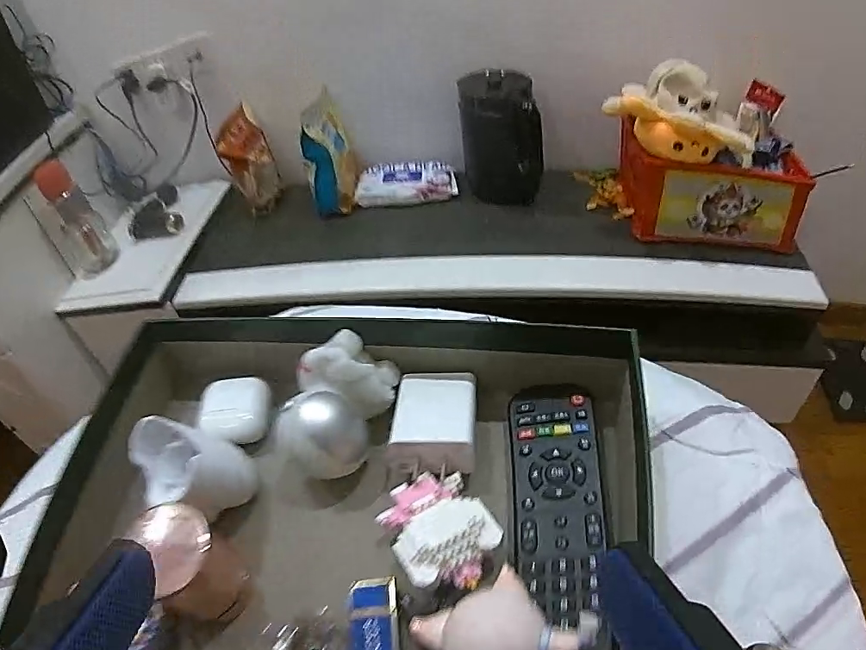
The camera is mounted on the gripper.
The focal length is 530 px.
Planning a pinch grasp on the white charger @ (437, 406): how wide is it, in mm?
Something like 39 mm.
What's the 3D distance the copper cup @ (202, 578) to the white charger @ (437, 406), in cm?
13.7 cm or so.
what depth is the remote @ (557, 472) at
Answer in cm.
It's roughly 23.8 cm from the lens.
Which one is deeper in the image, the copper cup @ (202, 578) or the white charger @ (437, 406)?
I think the white charger.
